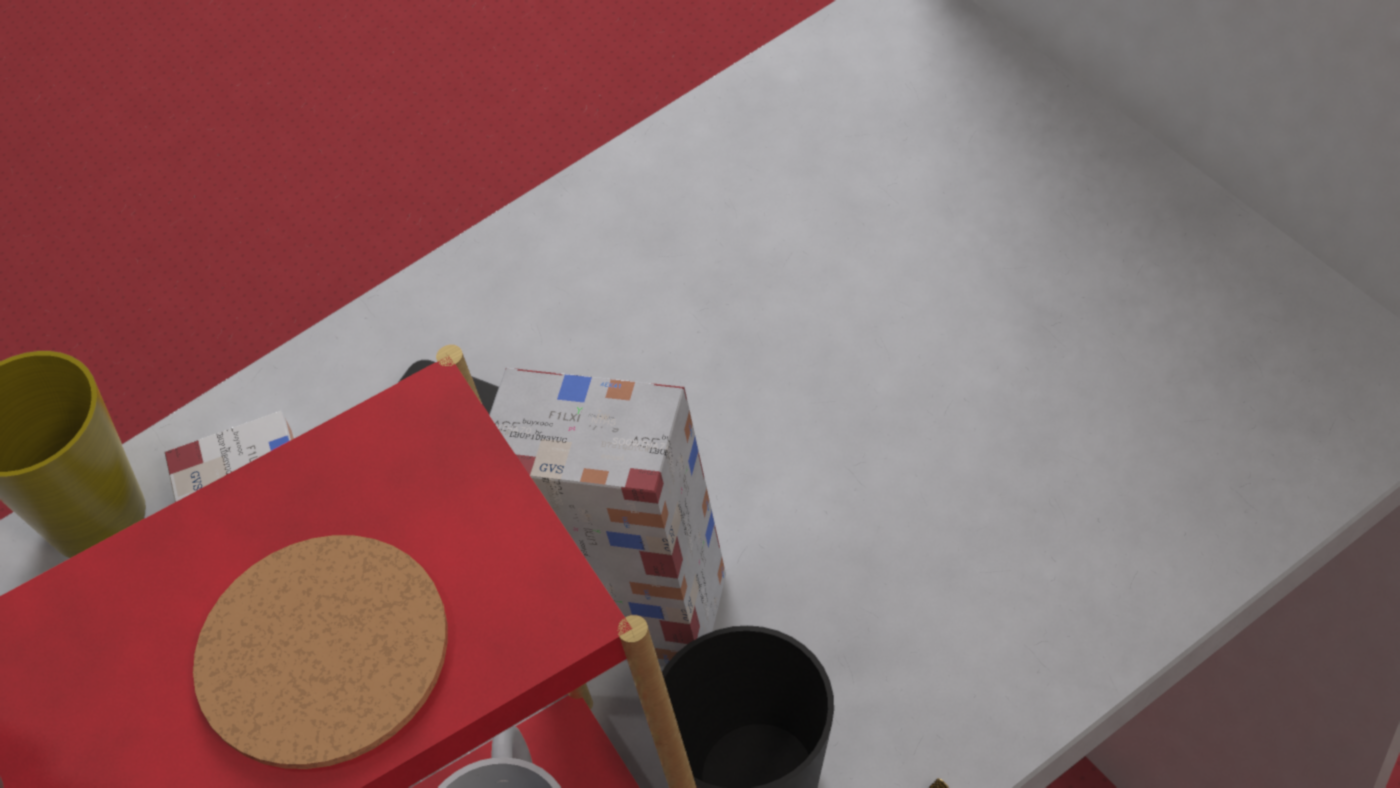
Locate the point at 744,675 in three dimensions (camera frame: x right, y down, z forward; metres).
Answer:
(0.023, 0.146, 0.979)

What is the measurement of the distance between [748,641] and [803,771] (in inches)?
3.15

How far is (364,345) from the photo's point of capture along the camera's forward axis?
1202 mm

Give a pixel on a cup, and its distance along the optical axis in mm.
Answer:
(77,476), 1059 mm

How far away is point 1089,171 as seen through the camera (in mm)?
1211

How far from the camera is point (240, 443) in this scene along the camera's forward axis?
44.49 inches

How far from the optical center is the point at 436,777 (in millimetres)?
999

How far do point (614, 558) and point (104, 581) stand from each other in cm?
28.8

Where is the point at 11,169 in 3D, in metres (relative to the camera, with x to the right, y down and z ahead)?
(-0.990, -0.323, 2.714)

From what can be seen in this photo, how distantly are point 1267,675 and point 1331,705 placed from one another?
7.1 centimetres

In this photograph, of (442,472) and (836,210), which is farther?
(836,210)

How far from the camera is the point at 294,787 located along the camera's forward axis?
670 millimetres

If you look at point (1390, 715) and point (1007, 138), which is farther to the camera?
point (1390, 715)

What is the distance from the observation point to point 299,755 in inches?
26.49

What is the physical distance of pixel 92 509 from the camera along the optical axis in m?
1.09

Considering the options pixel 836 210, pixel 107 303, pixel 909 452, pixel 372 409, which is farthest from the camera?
pixel 107 303

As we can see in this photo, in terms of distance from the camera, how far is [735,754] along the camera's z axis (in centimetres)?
100.0

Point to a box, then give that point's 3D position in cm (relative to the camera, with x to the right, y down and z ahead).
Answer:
(623, 491), at (-3.6, 4.6, 89.4)

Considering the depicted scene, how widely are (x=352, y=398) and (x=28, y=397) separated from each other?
0.19 metres
